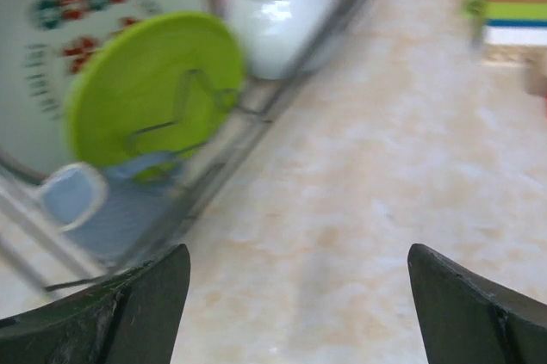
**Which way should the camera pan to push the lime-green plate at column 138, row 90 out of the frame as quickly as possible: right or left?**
right

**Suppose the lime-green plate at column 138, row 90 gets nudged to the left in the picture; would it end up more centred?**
no

